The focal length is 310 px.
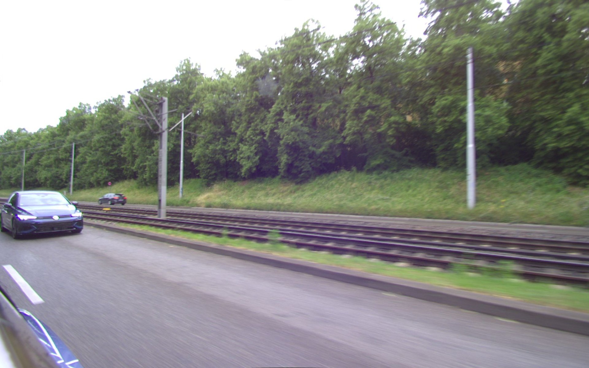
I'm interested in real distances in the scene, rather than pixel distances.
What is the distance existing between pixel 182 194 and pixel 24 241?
28.3 m

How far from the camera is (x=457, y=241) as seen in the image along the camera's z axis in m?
9.62

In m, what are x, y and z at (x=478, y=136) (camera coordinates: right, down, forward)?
(11.98, -2.91, 19.51)

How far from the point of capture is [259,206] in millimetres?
27945

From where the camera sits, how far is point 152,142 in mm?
45235

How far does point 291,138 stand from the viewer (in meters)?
28.1

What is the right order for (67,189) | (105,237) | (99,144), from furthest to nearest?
1. (67,189)
2. (99,144)
3. (105,237)

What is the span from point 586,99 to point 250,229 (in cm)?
2132

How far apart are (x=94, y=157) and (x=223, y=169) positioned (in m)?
32.4

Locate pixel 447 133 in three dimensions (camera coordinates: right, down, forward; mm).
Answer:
(12371, -3779, 24070)

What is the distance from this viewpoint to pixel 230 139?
36119 mm

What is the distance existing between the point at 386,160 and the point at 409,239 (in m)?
17.5

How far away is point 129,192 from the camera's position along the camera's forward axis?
152 feet

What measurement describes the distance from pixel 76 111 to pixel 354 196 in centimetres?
7127

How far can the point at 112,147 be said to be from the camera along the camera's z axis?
54541 millimetres

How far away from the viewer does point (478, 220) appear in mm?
17974

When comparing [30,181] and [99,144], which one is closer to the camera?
[99,144]

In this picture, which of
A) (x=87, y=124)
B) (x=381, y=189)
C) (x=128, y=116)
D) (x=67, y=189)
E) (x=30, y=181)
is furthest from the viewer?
(x=30, y=181)

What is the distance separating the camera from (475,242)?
30.6 feet

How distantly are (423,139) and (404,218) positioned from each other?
17021 mm

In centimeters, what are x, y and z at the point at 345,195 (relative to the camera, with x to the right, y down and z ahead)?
(455, 99, 2496)

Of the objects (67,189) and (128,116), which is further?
(67,189)

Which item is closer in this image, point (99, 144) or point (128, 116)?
point (128, 116)
